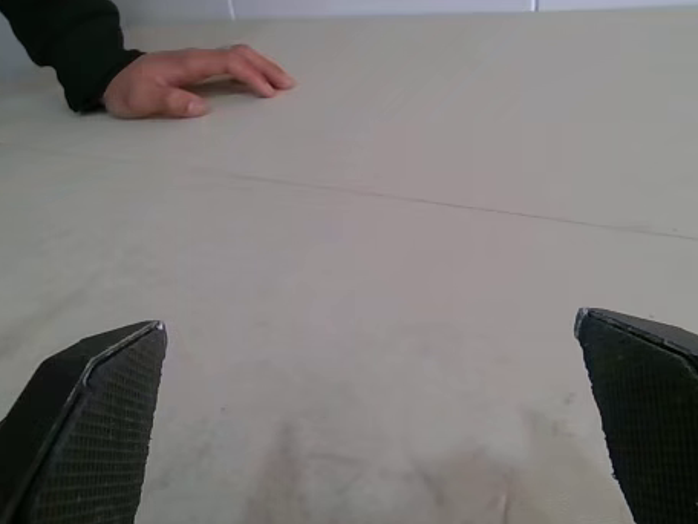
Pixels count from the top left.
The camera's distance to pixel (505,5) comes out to 60 cm.
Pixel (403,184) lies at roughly 33 cm from the camera.
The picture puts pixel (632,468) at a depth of 9 cm.
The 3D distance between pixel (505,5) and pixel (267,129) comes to 30 cm.
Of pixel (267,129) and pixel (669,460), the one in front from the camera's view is pixel (669,460).
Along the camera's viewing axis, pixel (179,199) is 36 cm out.
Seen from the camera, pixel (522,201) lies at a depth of 30 cm.
